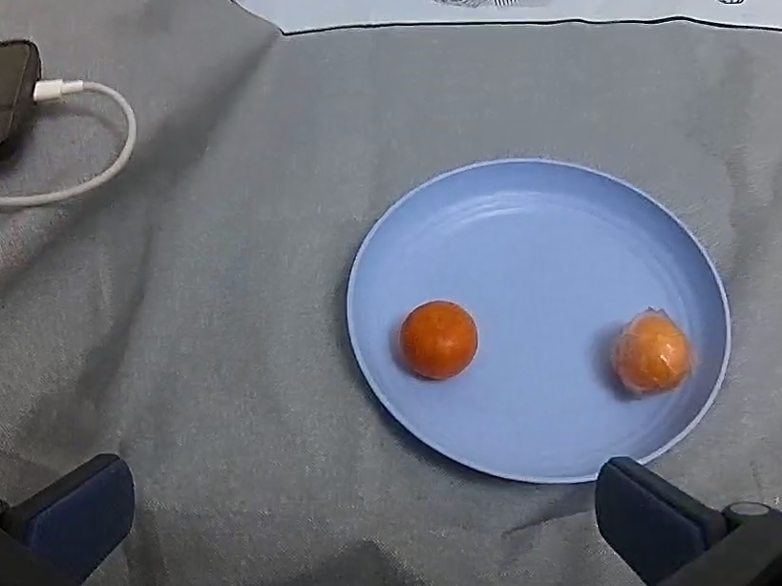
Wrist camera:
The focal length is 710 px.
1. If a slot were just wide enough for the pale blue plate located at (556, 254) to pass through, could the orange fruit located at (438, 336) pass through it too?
yes
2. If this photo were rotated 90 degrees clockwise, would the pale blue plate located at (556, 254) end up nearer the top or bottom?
bottom
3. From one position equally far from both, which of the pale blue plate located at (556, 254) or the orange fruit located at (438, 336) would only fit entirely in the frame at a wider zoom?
the pale blue plate
